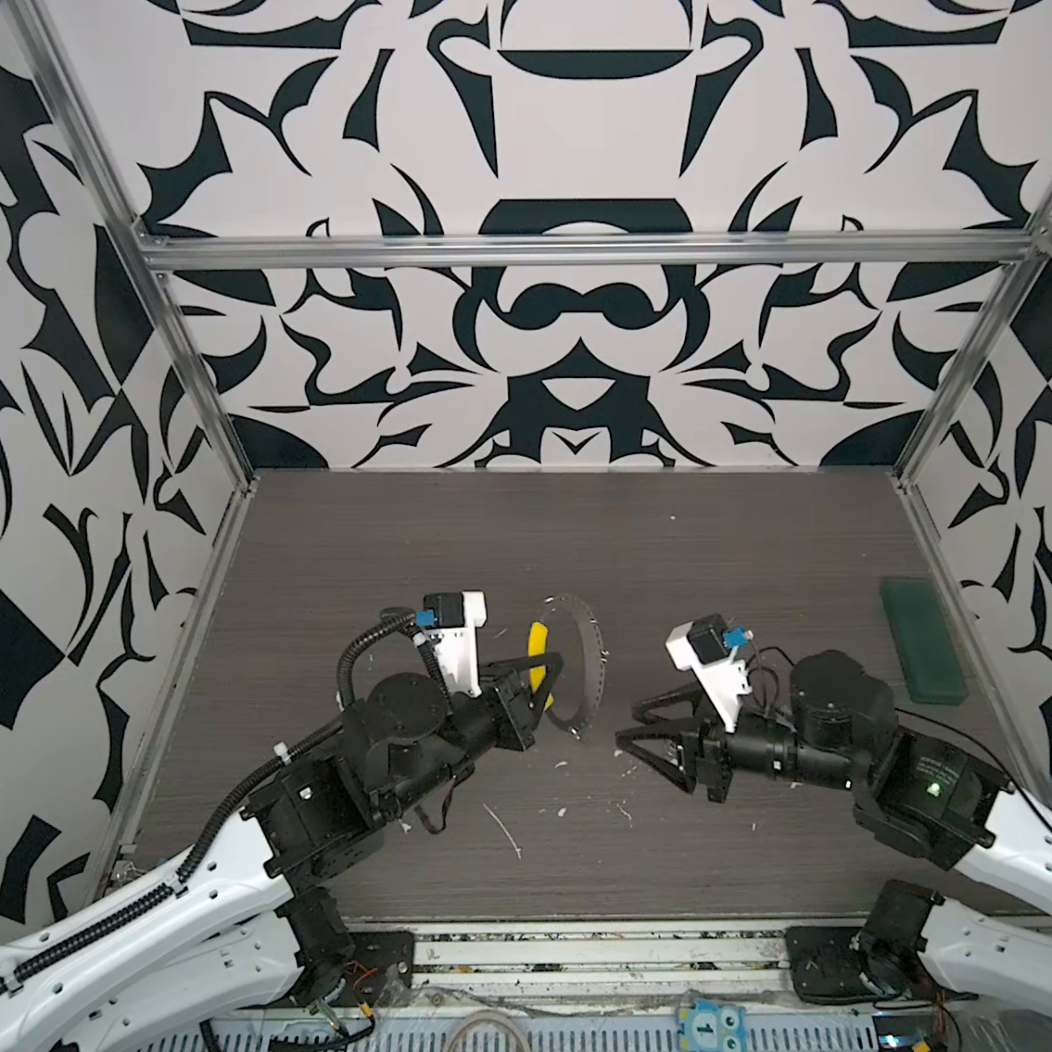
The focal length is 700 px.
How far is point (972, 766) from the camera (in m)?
0.520
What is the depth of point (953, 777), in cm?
51.5
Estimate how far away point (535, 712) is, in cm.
62.8
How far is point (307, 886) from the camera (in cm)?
52.5
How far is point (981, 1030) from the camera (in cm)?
72.0
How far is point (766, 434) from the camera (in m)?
1.232
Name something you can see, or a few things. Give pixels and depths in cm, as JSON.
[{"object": "white tape roll", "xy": [484, 1014], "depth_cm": 72.4}, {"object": "green rectangular plastic case", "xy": [918, 617], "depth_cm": 103.4}]
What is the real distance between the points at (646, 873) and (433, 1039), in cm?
28.3
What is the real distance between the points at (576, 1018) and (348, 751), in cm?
43.7
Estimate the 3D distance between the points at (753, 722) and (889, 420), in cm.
81.4
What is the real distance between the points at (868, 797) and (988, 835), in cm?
7.7
